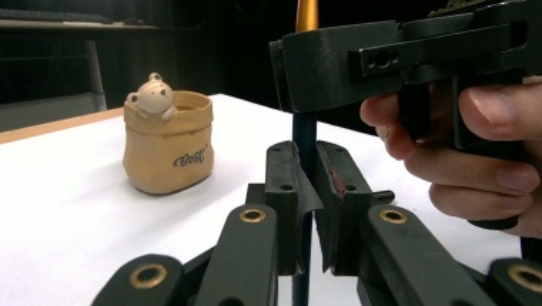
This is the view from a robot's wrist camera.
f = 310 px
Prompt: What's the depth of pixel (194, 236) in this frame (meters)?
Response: roughly 0.238 meters

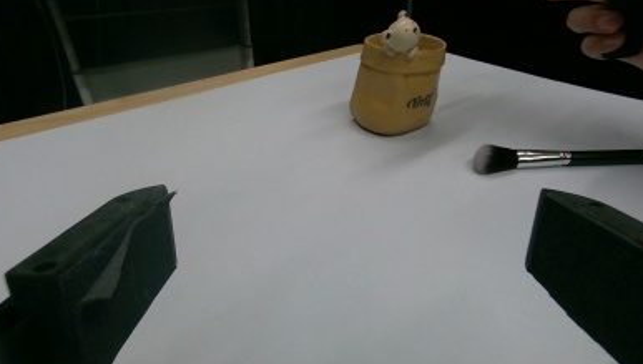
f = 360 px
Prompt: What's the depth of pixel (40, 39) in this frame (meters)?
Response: roughly 1.287 meters

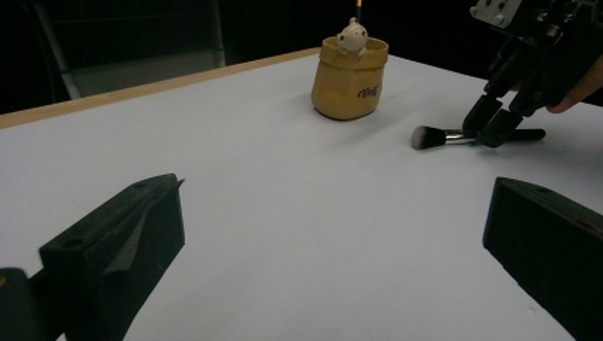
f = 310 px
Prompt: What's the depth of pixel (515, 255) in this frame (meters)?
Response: roughly 0.081 meters

